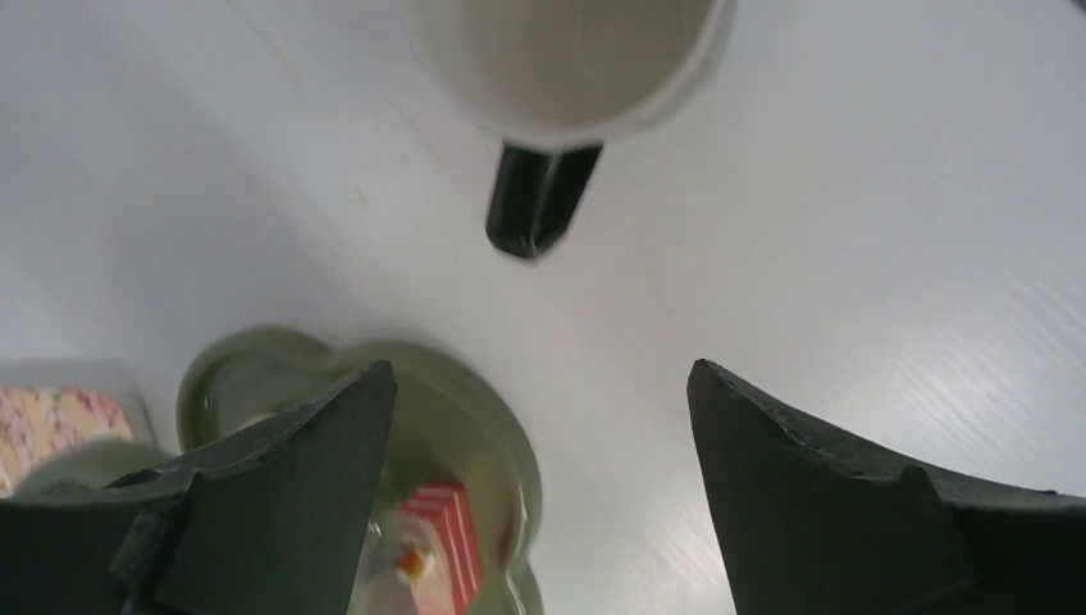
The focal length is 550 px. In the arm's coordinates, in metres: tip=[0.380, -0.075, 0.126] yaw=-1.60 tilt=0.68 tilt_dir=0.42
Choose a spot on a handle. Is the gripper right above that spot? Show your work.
Handle: pixel (541, 180)
Spot straight below the gripper: (626, 274)
Gap right in the image ≈ -0.008 m
Gap up in the image ≈ 0.049 m
Image right, in the arm's axes = (cos(yaw), sin(yaw)) = (cos(-1.60), sin(-1.60)) = (-0.029, -1.000)
Image up, in the arm's axes = (-sin(yaw), cos(yaw)) = (1.000, -0.029)
Move = gap right * image right + gap up * image up = -0.008 * (-0.029, -1.000) + 0.049 * (1.000, -0.029) = (0.049, 0.007) m
Goal = tip + move = (0.380, -0.075) + (0.049, 0.007) = (0.429, -0.068) m
Length of the move = sqrt(0.049^2 + 0.007^2) = 0.049 m
Lined up (within 0.02 m)? 0.049 >= 0.02, so no
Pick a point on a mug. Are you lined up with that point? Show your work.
Mug: pixel (608, 60)
Spot straight below the gripper: (626, 274)
Gap right in the image ≈ -0.011 m
Gap up in the image ≈ 0.092 m
Image right, in the arm's axes = (cos(yaw), sin(yaw)) = (cos(-1.60), sin(-1.60)) = (-0.029, -1.000)
Image up, in the arm's axes = (-sin(yaw), cos(yaw)) = (1.000, -0.029)
Move = gap right * image right + gap up * image up = -0.011 * (-0.029, -1.000) + 0.092 * (1.000, -0.029) = (0.092, 0.008) m
Goal = tip + move = (0.380, -0.075) + (0.092, 0.008) = (0.472, -0.067) m
Length of the move = sqrt(0.092^2 + 0.008^2) = 0.092 m
Lined up (within 0.02 m)? 0.092 >= 0.02, so no
